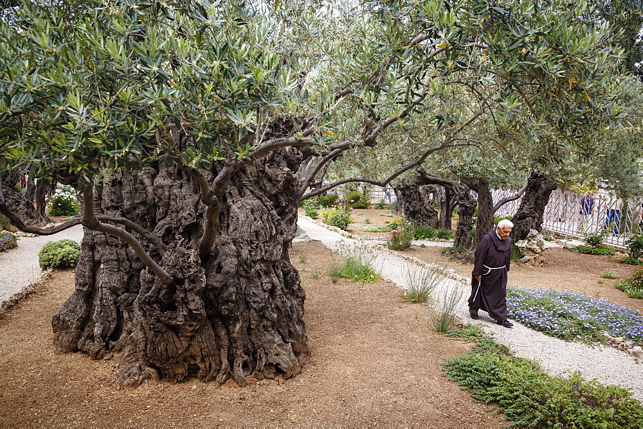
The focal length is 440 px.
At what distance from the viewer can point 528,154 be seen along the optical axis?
4.20 m

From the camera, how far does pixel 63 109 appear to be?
2459 millimetres

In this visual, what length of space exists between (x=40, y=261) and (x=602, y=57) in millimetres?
10974

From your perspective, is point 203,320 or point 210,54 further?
point 203,320

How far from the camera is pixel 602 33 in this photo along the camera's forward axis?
11.4 feet

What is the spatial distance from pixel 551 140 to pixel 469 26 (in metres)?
1.22

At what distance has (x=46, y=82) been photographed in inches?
97.2

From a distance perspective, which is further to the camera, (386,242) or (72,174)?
(386,242)

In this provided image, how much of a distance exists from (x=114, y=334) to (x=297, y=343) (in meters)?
2.23

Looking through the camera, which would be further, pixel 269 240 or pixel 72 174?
pixel 269 240

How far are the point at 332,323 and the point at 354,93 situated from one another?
13.4ft

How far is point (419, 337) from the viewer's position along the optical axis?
6.16m

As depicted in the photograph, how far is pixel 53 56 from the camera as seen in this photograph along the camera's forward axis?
2.74 metres

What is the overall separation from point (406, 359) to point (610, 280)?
318 inches

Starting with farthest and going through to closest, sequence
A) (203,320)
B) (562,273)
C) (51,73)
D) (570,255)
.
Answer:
(570,255) > (562,273) > (203,320) > (51,73)

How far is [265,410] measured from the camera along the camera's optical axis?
4117 mm

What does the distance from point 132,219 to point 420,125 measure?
3613mm

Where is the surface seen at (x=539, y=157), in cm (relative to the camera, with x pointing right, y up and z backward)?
(202, 53, -407)

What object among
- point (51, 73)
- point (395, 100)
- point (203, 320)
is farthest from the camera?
point (203, 320)

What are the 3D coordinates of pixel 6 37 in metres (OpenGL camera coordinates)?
(-1.87, 1.05, -2.61)

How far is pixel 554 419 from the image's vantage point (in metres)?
3.88

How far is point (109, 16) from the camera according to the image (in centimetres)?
286

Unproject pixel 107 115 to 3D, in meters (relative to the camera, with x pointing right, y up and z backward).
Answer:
(-1.27, 0.59, -2.60)
